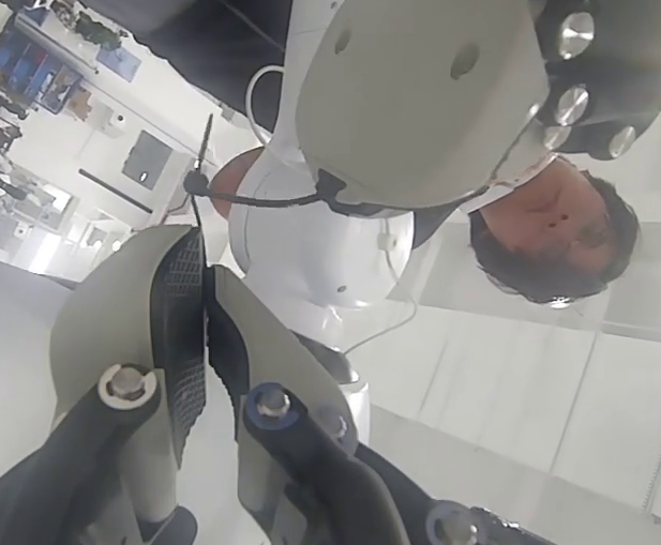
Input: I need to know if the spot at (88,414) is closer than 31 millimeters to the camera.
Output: no
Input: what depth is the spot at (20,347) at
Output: approximately 249 millimeters
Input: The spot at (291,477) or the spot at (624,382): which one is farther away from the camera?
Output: the spot at (624,382)
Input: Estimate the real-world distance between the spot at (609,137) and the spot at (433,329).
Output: approximately 5784 millimeters
